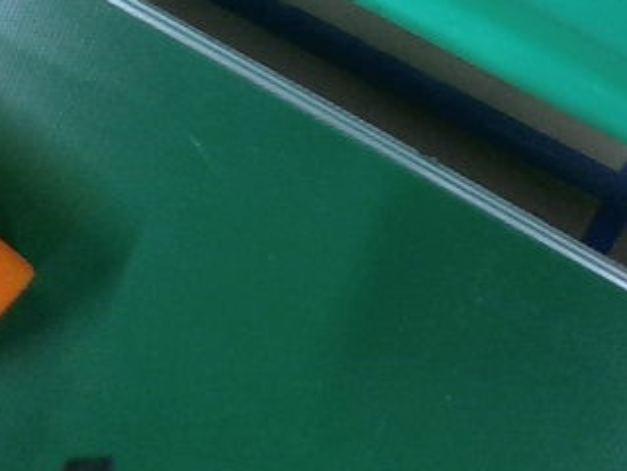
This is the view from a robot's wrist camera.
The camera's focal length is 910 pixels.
(1) What depth would a depth sensor at the camera report for the spot at pixel (x=102, y=344)? I need it in inches.
Solution: 8.4 inches
(2) I'd like the distance from the camera to the spot at pixel (x=34, y=44). I need it in inches.
Solution: 7.6 inches
(3) Give the depth of the spot at pixel (x=10, y=285) relative to the camera. I need it in inches.
Solution: 7.6 inches
(4) Say the depth of the spot at pixel (x=455, y=311). I need it in inches.
Solution: 8.2 inches
(5) What's the distance from my viewpoint to the spot at pixel (x=253, y=79)? I need it in inches.
Solution: 7.7 inches
(6) How much distance separates the camera from the spot at pixel (x=394, y=256)? I need it in inches.
Solution: 8.1 inches
(7) Tell me the distance from the camera to the spot at pixel (x=490, y=379). I need it in inches.
Solution: 8.4 inches
